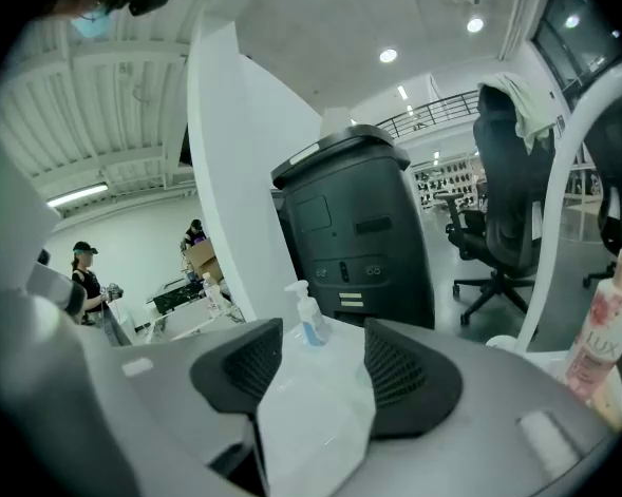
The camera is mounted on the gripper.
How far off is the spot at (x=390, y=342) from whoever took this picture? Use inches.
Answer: I'd estimate 2.8 in.
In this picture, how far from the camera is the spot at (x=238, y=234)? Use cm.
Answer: About 52.9 cm.
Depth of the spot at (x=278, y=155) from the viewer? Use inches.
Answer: The camera is 63.9 in from the spot at (x=278, y=155).
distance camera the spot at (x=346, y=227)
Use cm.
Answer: It's about 54.4 cm away.
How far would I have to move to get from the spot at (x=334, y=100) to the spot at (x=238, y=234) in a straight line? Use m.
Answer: Roughly 6.267 m in a straight line.
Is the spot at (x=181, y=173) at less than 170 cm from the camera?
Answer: No.
